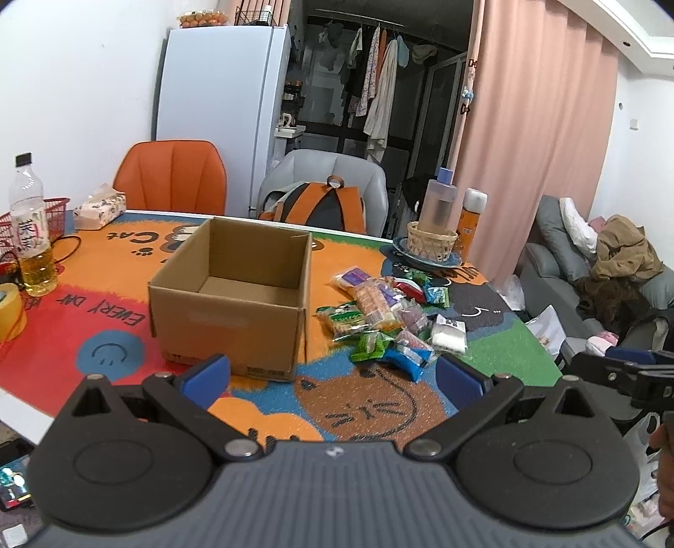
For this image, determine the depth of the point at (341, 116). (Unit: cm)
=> The depth of the point at (341, 116) is 322.7 cm.
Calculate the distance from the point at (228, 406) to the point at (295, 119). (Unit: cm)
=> Measured point to point, the point at (228, 406) and the point at (295, 119) are 339.3 cm apart.
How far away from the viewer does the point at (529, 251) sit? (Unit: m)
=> Measured from the camera, the point at (529, 251) is 1.978 m away.
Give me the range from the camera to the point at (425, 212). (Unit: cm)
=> The estimated depth of the point at (425, 212) from the camera is 64.4 cm.
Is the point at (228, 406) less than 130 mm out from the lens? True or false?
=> false
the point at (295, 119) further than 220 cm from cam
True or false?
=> true
